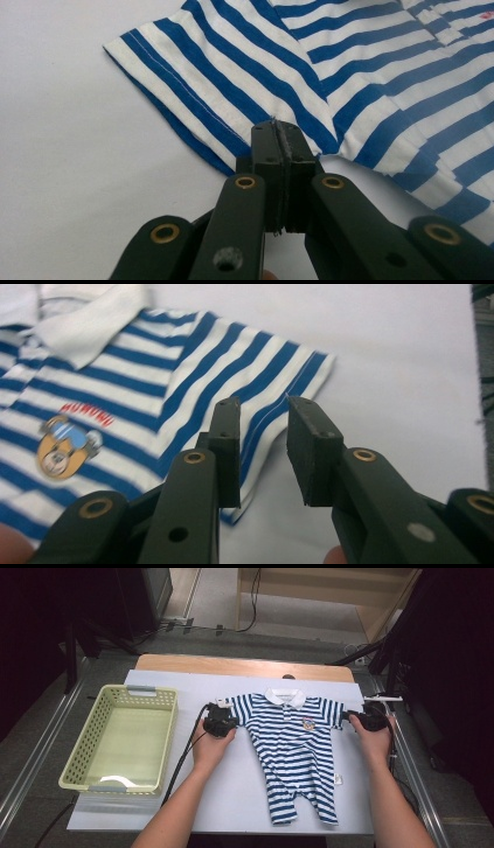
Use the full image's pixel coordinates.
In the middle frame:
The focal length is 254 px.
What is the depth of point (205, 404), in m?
0.148
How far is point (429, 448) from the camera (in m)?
0.121
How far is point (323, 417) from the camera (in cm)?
8.8
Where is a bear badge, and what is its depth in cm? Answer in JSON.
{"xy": [61, 447], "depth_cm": 14.7}
